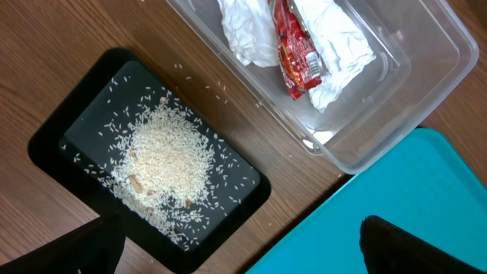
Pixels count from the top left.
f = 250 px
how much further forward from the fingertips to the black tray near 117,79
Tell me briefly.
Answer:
The black tray near 117,79: 26.0 centimeters.
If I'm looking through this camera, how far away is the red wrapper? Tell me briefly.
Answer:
Roughly 31.3 centimeters.
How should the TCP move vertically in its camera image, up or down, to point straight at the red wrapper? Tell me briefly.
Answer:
Should be up.
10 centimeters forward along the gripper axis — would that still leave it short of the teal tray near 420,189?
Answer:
yes
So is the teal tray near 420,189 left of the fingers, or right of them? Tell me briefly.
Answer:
Right for the teal tray near 420,189.
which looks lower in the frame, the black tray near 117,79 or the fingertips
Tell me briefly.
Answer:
In the frame, the fingertips appear lower than the black tray near 117,79.
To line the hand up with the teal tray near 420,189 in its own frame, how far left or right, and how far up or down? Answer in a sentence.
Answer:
Move 27.6 centimeters to the right and 17.0 centimeters down.
